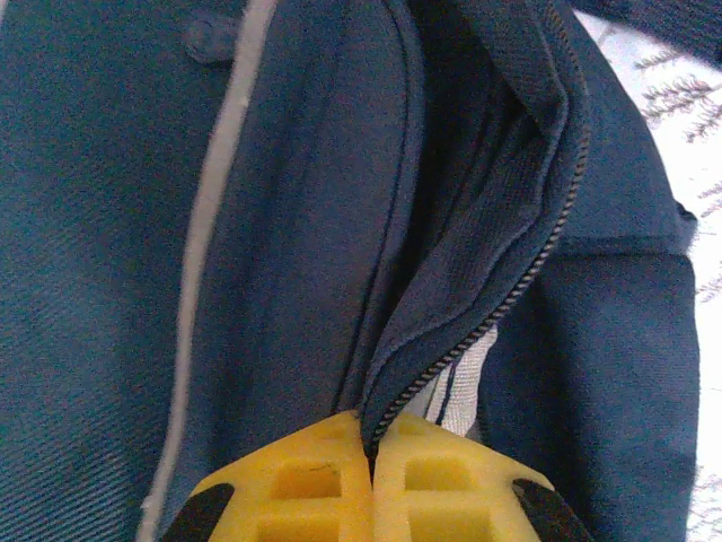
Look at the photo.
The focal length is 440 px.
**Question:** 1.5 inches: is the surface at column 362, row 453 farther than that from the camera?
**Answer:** yes

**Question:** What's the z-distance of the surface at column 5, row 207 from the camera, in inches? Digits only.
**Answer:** 5.7

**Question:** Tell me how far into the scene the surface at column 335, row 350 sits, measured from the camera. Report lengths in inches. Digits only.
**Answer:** 4.4

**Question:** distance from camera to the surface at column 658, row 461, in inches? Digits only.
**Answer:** 4.3

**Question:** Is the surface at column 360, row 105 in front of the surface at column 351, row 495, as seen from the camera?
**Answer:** no

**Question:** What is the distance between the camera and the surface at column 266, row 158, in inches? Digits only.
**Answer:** 4.8

